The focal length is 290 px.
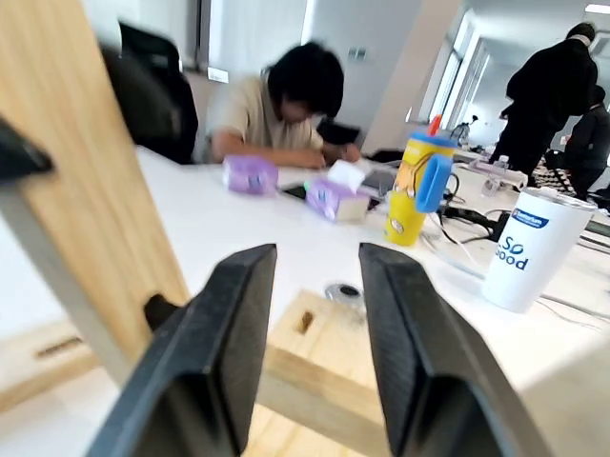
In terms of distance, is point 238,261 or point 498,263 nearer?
point 238,261

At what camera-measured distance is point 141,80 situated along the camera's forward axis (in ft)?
0.357

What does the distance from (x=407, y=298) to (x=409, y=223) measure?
0.501 meters

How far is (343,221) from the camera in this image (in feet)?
2.076

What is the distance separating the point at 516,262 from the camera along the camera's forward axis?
407 mm

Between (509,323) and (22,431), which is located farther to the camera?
(509,323)

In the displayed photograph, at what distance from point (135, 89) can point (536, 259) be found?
479mm

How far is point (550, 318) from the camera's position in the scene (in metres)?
0.387

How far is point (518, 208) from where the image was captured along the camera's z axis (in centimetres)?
39.6

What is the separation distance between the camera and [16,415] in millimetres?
180

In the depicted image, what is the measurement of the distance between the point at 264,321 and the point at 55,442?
196 mm

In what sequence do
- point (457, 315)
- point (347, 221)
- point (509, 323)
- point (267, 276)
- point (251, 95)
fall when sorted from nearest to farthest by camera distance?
1. point (457, 315)
2. point (267, 276)
3. point (509, 323)
4. point (347, 221)
5. point (251, 95)

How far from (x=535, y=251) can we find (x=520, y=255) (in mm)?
17

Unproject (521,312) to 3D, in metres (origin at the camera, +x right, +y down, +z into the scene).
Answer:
(0.286, 0.095, 0.390)

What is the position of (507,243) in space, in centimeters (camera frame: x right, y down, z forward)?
(28.2, 0.1, 41.2)

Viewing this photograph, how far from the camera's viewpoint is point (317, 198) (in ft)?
2.159

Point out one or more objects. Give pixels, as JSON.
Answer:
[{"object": "crossbar", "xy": [325, 385]}, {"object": "held leg", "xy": [86, 181]}]

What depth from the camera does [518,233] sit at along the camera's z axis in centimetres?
39.7
